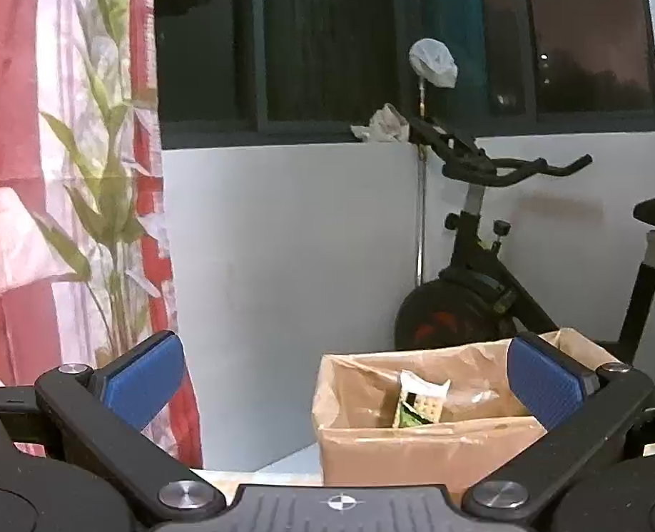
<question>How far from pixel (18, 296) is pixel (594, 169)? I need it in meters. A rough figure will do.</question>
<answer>1.51 m</answer>
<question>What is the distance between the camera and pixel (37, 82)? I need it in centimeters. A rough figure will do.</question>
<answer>58 cm</answer>
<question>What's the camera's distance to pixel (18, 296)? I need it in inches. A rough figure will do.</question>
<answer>22 in</answer>
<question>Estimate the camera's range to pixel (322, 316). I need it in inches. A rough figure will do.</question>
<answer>65 in</answer>
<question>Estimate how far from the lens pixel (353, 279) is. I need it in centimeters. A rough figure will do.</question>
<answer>175 cm</answer>
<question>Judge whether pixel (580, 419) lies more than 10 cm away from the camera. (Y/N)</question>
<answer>N</answer>
